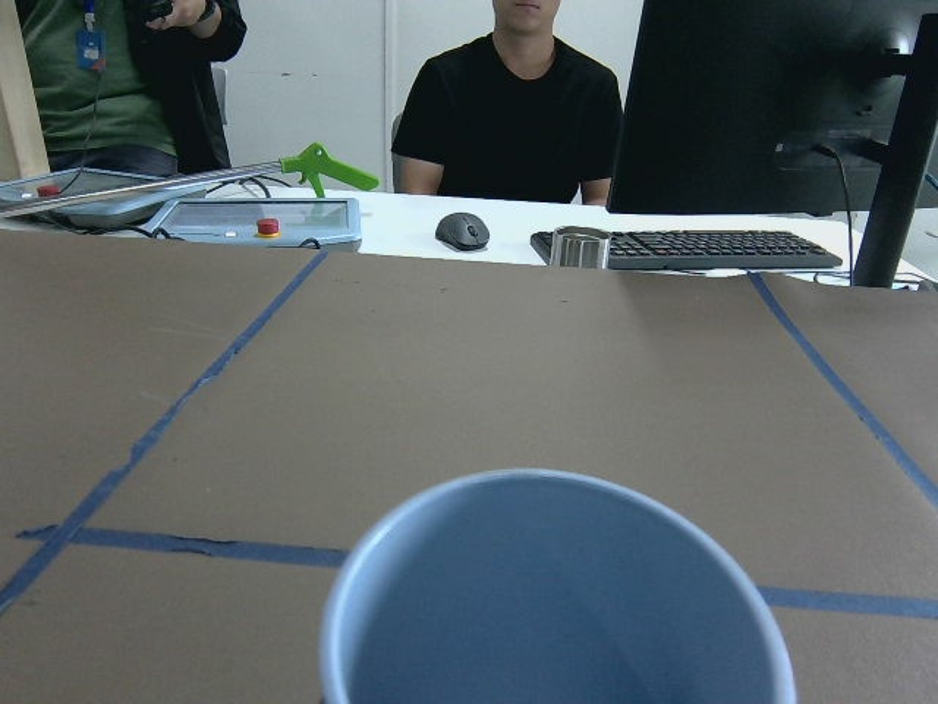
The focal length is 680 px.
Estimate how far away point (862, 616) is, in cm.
26.3
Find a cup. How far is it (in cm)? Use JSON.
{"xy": [581, 248], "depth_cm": 66.0}
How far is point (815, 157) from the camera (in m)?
0.702
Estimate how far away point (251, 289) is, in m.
0.547
